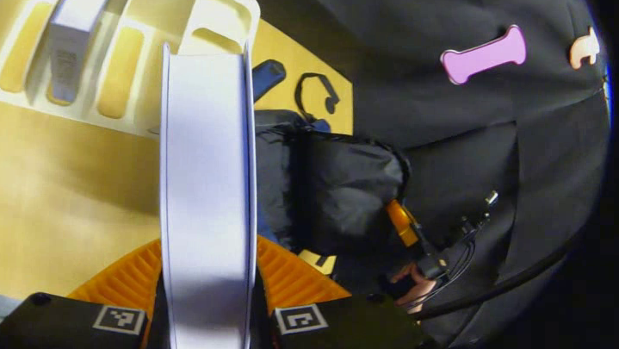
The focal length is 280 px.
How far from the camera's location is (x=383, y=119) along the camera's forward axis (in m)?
0.904

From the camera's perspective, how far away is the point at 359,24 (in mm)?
532

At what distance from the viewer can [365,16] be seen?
0.505 meters

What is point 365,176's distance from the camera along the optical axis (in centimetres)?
51.7

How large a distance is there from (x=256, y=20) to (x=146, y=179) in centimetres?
29.9

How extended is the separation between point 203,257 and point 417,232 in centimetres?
45.8

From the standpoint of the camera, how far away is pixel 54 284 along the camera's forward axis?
228mm

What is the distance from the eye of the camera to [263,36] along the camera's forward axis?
0.522 metres

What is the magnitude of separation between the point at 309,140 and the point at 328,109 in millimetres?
230

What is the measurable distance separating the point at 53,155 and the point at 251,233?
316mm

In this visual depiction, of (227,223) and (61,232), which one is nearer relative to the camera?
(227,223)

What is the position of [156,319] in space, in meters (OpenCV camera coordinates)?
(-0.042, 0.057, 0.068)

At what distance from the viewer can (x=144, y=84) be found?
32.3 cm

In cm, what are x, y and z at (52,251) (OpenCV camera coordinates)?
(-31.2, 14.2, 22.9)

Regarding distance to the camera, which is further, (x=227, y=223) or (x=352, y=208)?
(x=352, y=208)

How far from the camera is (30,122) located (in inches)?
7.69

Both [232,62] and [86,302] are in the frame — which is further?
[232,62]

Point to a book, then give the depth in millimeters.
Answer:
(205,190), 97 millimeters
